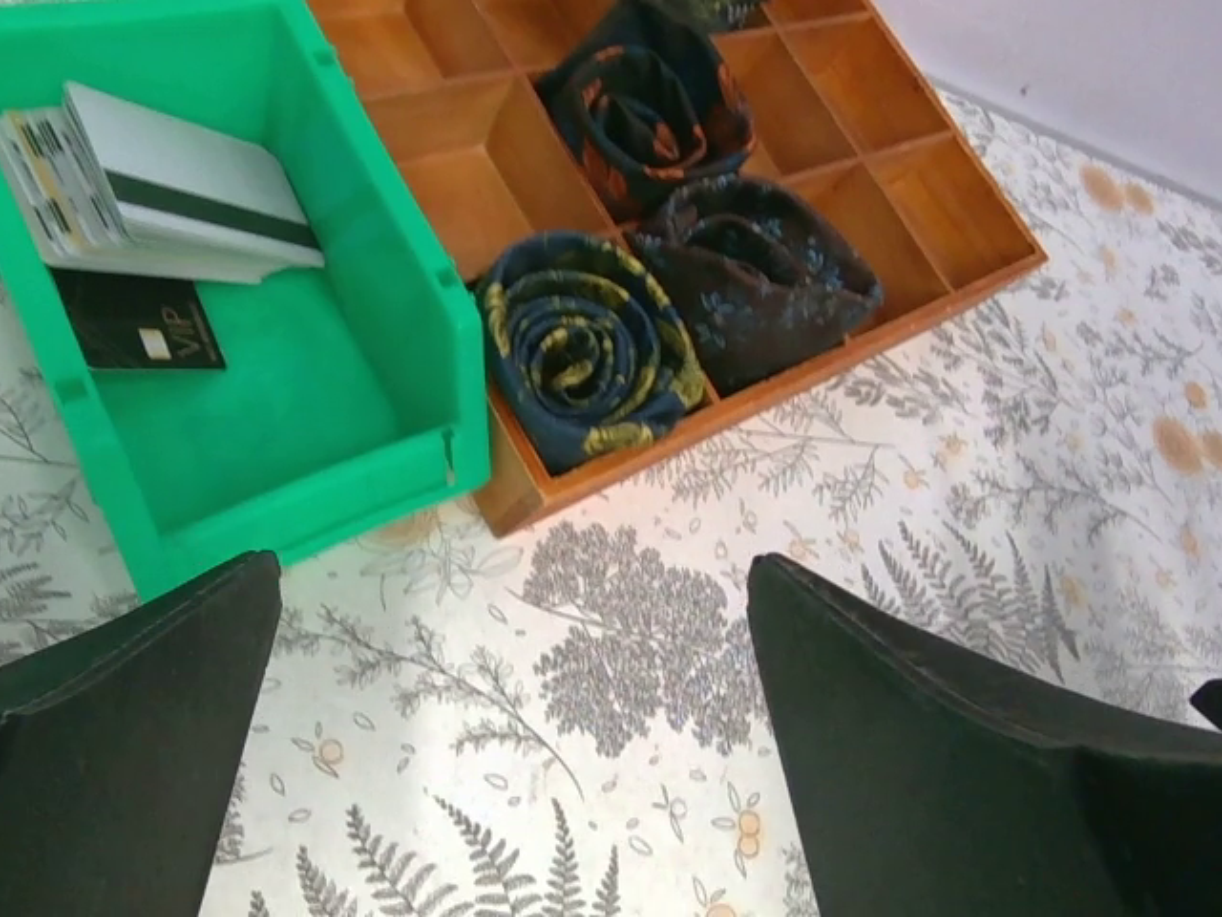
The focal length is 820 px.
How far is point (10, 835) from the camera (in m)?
0.073
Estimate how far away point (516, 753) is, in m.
0.293
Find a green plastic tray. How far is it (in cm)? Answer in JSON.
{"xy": [277, 453], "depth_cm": 29.9}
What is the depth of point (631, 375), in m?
0.320
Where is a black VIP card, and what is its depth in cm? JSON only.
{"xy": [138, 316], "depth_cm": 28.1}
